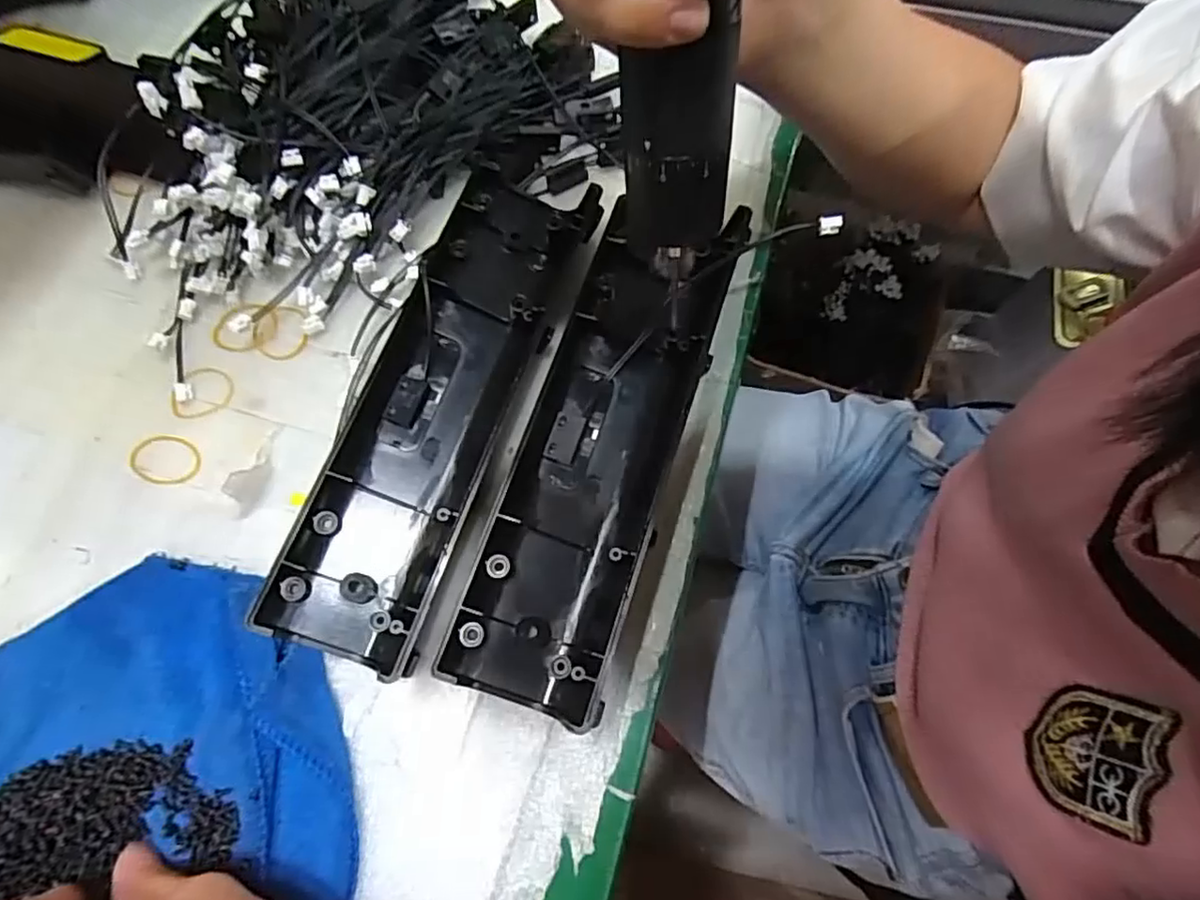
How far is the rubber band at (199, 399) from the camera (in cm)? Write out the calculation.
Edge pixels: (171, 393), (234, 393)
True size ≈ 3.2 cm
Apparent size = 234 − 171 = 63 px
Focal length ≈ 630 px
Distance = focal length × true size ÷ apparent size = 630 × 3.2 ÷ 63 = 32.0 cm
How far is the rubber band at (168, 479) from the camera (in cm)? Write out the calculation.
Edge pixels: (128, 459), (202, 459)
True size ≈ 3.6 cm
Apparent size = 202 − 128 = 74 px
Distance = focal length × true size ÷ apparent size = 630 × 3.6 ÷ 74 = 30.6 cm
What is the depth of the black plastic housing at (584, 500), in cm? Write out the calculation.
Edge pixels: (728, 261), (553, 719)
True size ≈ 22.2 cm
Apparent size = √((728 − 553)² + (719 − 261)²) = 490 px
Distance = focal length × true size ÷ apparent size = 630 × 22.2 ÷ 490 = 28.5 cm
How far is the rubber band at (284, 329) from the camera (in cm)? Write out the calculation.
Edge pixels: (253, 337), (308, 338)
True size ≈ 2.9 cm
Apparent size = √((308 − 253)² + (338 − 337)²) = 55 px
Distance = focal length × true size ÷ apparent size = 630 × 2.9 ÷ 55 = 33.2 cm
